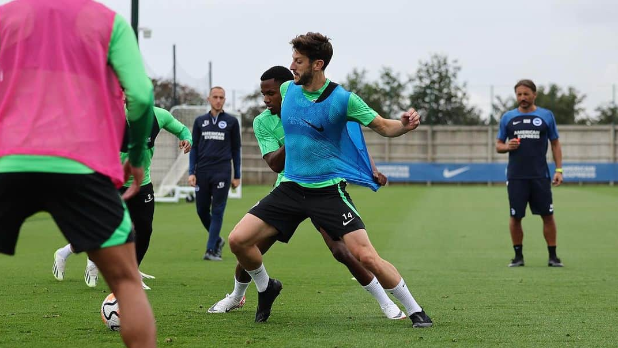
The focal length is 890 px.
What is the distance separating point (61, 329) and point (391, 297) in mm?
3120

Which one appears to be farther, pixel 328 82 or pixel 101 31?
pixel 328 82

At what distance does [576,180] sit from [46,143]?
4183 centimetres

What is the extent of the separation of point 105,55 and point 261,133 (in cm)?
298

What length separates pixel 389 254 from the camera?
12180 mm

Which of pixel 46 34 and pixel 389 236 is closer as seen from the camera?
pixel 46 34

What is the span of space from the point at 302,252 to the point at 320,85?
669 cm

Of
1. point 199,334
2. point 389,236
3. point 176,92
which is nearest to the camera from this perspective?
point 199,334

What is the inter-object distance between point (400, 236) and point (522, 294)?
7181 mm

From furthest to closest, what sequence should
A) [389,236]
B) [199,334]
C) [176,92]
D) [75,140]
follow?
[176,92] → [389,236] → [199,334] → [75,140]

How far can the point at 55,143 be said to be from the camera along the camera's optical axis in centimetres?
374

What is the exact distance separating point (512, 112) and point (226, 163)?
12.3ft

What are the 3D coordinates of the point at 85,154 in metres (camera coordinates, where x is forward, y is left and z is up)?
(3.79, 0.95, 0.08)

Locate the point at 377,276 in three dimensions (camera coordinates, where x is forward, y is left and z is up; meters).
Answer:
(6.24, -0.48, -0.72)

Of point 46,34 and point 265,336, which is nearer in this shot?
point 46,34

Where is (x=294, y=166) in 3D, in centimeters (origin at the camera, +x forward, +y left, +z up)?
(633, 10, 6)

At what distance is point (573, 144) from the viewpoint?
44.6 meters

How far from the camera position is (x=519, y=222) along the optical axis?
10986mm

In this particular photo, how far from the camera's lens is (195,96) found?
31.8 meters

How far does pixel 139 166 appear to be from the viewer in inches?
163

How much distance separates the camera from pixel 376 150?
45.3 metres

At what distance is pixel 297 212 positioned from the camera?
632 centimetres

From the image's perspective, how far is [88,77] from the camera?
386 centimetres
